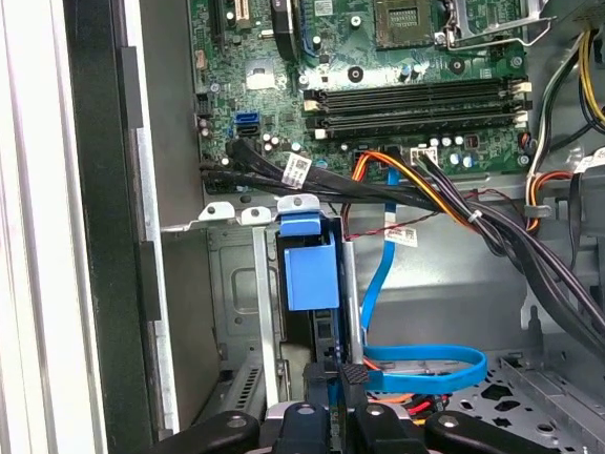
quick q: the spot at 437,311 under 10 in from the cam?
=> No.
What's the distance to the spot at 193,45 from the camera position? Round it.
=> Approximately 12 in.
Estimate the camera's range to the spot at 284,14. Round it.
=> Approximately 9 in.
